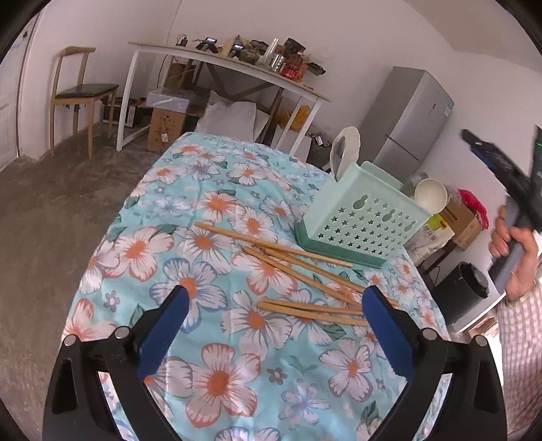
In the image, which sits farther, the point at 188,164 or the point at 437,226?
the point at 437,226

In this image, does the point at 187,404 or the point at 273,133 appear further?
the point at 273,133

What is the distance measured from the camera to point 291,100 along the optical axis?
191.9 centimetres

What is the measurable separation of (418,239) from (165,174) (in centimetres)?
159.2

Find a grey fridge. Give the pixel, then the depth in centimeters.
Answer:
(409, 114), 149.6 centimeters

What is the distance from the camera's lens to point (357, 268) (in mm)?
303

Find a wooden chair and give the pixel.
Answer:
(81,93)

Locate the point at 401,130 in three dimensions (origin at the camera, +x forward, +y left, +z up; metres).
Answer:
(1.598, -1.207, 0.854)

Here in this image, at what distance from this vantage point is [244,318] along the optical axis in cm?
16.7

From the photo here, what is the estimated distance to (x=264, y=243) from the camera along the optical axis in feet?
0.777

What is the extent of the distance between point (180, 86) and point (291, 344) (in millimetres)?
1870

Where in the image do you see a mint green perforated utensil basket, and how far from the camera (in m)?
(360,222), 0.264 m

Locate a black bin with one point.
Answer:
[461,284]

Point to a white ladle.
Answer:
(430,197)

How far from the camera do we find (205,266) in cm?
18.8

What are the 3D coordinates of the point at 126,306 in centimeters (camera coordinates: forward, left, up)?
(12.8, 11.2, -6.4)

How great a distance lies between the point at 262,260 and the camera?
22.4cm

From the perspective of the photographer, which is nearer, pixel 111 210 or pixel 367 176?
pixel 367 176

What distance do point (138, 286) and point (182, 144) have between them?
0.327 metres

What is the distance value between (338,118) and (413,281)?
214.3 cm

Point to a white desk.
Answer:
(233,62)

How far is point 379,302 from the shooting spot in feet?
0.280

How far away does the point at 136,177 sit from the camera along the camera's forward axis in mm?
956
